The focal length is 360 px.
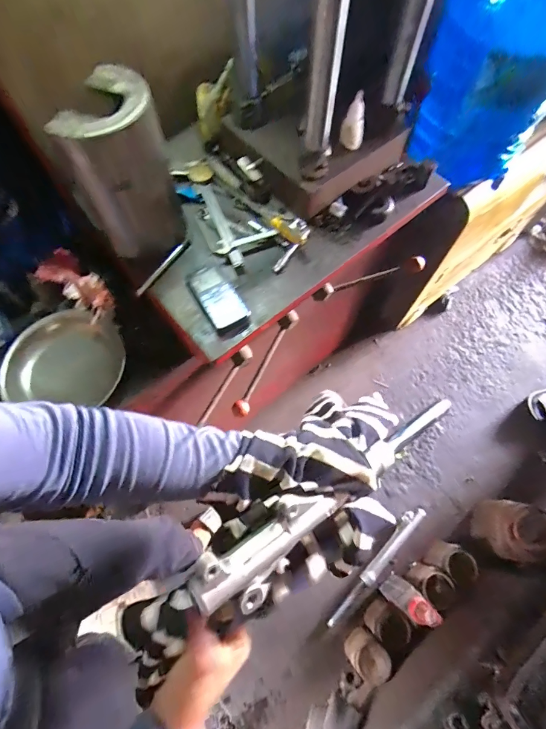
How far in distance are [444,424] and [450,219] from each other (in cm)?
74.7

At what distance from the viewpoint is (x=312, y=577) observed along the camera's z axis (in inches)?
15.38

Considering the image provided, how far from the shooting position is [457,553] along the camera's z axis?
105.7cm

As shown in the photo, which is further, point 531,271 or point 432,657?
point 531,271

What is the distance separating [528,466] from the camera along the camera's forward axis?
122.4cm

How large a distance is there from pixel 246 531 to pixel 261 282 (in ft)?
1.09

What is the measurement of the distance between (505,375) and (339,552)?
1308 millimetres

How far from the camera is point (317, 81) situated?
427 millimetres

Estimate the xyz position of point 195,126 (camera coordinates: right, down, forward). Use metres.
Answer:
(-0.127, -0.389, 0.577)

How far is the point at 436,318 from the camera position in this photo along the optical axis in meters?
1.51

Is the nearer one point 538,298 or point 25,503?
point 25,503

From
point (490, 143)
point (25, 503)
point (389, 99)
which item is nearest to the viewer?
point (25, 503)

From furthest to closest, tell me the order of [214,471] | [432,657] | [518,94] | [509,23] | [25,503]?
1. [432,657]
2. [518,94]
3. [509,23]
4. [214,471]
5. [25,503]

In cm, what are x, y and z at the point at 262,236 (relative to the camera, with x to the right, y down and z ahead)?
(-1.6, -19.5, 54.0)

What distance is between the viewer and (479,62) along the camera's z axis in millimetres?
646

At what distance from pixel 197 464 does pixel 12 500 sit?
0.16 meters

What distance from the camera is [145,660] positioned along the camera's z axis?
1.199 ft

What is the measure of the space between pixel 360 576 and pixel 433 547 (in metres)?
0.25

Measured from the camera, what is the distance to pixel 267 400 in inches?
47.80

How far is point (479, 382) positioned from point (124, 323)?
1324 millimetres

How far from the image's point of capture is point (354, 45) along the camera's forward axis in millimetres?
729

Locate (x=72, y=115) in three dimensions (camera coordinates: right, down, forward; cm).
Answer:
(-20.6, -25.6, 36.1)

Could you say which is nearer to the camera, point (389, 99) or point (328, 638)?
point (389, 99)
